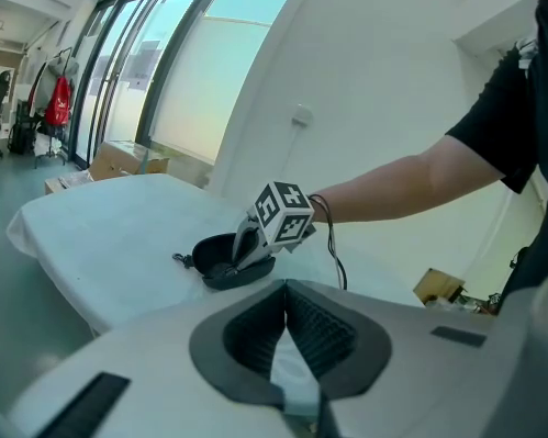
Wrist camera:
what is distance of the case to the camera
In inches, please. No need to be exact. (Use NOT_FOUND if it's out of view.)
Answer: 14 inches
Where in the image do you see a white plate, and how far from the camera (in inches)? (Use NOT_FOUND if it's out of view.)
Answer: NOT_FOUND
